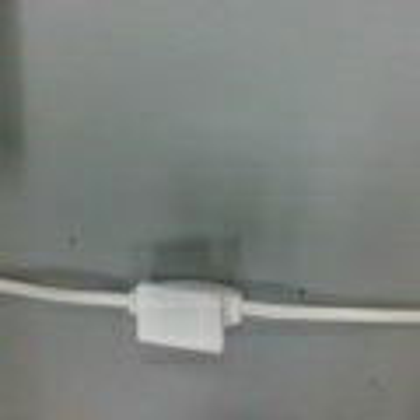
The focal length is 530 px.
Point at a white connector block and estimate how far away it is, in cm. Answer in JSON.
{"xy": [187, 316], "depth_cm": 25.8}
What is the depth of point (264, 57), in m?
0.250
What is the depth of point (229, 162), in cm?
26.3
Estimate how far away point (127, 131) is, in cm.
26.1
